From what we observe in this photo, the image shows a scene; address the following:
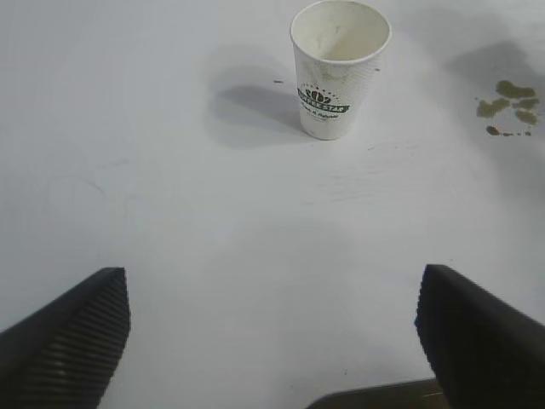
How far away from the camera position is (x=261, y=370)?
1.103ft

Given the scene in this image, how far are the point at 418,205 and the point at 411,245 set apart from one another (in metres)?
0.045

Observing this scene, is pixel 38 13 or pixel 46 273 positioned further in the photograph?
pixel 38 13

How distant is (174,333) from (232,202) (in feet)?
0.426

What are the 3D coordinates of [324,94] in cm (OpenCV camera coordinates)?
(4.2, -8.9, 39.6)

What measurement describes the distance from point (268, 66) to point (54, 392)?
48.5 centimetres

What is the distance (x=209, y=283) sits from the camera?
375 mm

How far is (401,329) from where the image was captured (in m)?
0.353

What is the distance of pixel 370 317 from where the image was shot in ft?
1.175

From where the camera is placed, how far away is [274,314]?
0.359m

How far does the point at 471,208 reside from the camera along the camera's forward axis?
41.9 centimetres

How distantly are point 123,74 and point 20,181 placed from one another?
16.8 cm

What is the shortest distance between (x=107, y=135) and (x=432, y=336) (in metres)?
0.425

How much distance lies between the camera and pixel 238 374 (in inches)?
13.16

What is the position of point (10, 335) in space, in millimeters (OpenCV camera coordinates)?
(-50, 26, 82)

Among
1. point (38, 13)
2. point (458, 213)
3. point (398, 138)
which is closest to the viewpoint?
point (458, 213)

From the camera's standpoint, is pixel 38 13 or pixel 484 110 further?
pixel 38 13

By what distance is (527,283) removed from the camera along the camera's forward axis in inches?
14.85

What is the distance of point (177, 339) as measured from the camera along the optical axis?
1.144ft

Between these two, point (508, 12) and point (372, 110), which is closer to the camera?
point (372, 110)

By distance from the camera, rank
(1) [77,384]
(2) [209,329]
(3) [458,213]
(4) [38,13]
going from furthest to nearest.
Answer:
(4) [38,13] > (3) [458,213] > (2) [209,329] > (1) [77,384]

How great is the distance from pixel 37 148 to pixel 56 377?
42.9 cm

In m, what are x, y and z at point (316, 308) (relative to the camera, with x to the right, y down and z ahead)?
(0.032, 0.095, 0.362)
